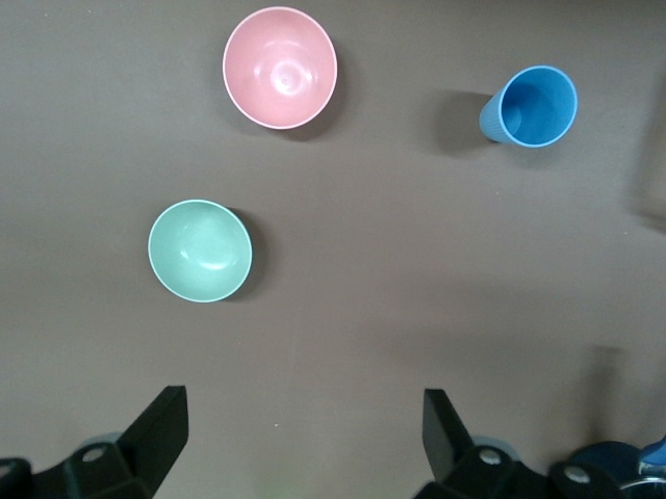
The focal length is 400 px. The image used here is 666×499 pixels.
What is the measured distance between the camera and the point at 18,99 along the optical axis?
539mm

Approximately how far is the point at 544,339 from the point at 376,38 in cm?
47.6

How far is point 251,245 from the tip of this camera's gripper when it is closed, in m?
0.375

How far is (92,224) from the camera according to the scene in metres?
0.569

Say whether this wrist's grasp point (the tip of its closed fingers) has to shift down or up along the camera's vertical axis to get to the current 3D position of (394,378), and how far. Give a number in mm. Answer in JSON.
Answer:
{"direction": "down", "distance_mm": 131}

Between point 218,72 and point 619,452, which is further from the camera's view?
point 619,452

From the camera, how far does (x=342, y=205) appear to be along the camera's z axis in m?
0.553

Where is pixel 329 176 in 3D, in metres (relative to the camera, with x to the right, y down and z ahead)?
(-0.009, -0.102, 0.546)

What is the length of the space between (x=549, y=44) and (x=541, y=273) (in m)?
0.300

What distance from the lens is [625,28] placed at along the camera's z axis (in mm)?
500

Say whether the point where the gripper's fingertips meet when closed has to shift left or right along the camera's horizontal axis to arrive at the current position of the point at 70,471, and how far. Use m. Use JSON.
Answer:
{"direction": "left", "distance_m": 0.055}

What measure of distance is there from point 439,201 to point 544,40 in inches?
9.40

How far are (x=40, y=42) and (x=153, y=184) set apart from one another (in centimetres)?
22.9

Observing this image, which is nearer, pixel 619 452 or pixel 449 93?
pixel 449 93

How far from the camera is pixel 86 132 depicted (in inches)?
21.43

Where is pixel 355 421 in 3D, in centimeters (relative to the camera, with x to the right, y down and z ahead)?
(3.0, 26.1, 61.4)

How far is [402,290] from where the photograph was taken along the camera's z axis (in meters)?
0.572

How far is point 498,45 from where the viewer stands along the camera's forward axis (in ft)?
1.666

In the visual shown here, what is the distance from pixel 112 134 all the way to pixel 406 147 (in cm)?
39.8

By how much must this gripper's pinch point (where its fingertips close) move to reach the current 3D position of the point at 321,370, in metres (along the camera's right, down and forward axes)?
(-0.011, 0.118, 0.436)

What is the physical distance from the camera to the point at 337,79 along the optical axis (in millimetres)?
522

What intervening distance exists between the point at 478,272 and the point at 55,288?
0.614 metres

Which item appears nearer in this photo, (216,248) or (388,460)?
(216,248)

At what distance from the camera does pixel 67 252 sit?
1.894ft

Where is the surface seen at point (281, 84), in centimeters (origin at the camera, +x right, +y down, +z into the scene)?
(-7.0, -21.6, 52.1)
